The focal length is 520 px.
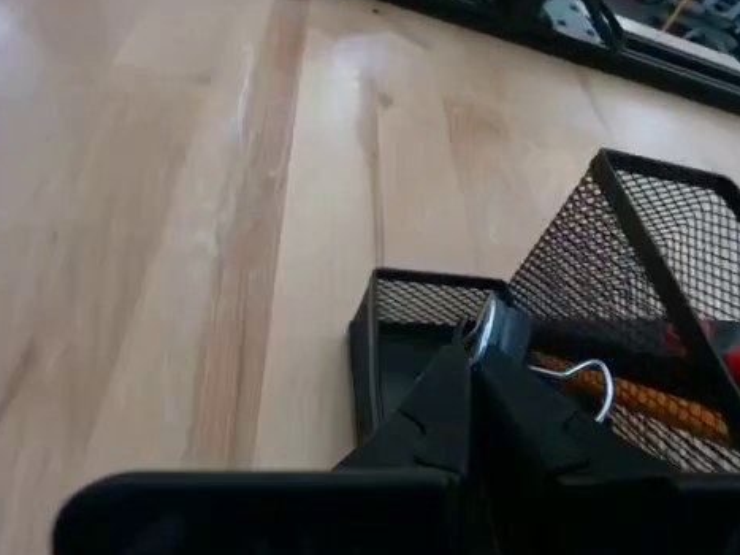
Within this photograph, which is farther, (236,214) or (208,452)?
(236,214)

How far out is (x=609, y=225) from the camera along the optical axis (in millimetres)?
144

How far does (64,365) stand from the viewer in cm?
16.8

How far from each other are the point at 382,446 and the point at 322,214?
0.602 ft

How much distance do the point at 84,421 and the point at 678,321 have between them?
16.7 centimetres

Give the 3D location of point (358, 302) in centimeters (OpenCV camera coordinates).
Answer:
(-0.4, 1.0, 21.4)

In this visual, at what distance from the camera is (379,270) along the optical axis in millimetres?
175

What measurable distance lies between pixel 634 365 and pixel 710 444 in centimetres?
2.8

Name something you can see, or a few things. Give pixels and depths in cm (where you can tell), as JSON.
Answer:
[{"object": "small binder clip", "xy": [511, 332]}, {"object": "orange pencil", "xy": [699, 417], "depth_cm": 10.9}]

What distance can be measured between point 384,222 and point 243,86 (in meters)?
0.12

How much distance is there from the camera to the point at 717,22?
2868mm

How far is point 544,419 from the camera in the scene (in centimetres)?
6.8

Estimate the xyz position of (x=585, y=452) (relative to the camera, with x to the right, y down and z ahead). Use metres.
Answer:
(0.026, 0.021, 0.058)

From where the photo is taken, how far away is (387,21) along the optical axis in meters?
0.39

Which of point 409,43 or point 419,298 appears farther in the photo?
point 409,43

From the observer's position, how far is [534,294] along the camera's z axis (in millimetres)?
176

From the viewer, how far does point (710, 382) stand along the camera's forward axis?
4.24 inches
